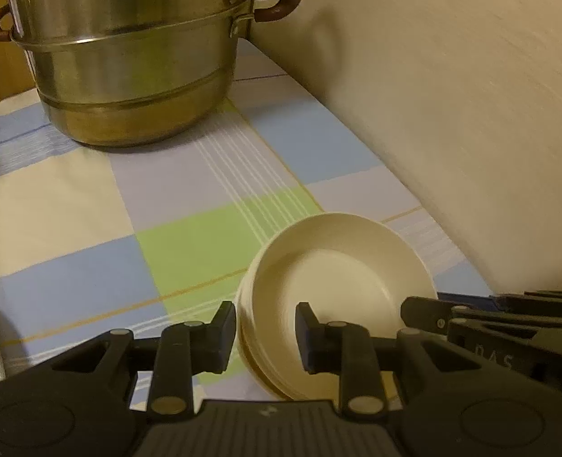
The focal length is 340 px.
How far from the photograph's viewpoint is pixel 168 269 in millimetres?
267

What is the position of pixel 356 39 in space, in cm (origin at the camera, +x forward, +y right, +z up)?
(36.3, 9.5, 23.3)

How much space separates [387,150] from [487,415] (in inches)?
14.82

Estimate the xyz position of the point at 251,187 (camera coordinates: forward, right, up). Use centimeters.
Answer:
(33.4, -3.0, 4.1)

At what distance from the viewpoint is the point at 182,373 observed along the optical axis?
73mm

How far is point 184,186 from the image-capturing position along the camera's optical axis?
323 mm

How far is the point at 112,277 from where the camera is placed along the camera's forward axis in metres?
0.253

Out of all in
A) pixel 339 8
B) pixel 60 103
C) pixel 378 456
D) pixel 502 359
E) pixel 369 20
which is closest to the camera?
pixel 378 456

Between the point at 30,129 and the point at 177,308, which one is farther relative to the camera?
the point at 30,129

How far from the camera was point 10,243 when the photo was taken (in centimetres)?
24.9

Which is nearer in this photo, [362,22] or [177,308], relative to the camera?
[177,308]

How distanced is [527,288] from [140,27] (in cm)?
43.8

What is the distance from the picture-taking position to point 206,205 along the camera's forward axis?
31.2cm

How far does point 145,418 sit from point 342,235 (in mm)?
169

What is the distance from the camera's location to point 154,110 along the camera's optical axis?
302mm

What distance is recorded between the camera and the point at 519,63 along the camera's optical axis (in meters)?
0.207

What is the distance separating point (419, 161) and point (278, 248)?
24.4cm
